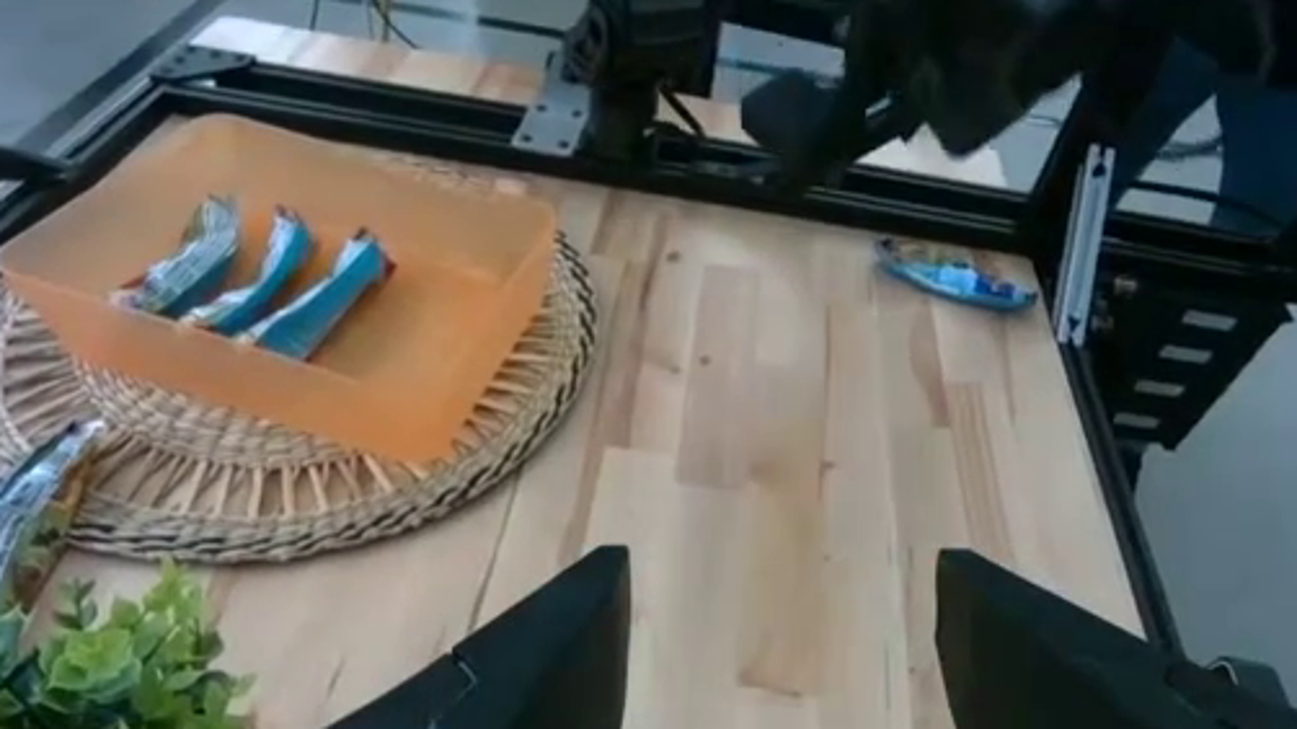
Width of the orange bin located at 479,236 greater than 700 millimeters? No.
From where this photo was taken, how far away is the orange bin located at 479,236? Approximately 568 millimeters.
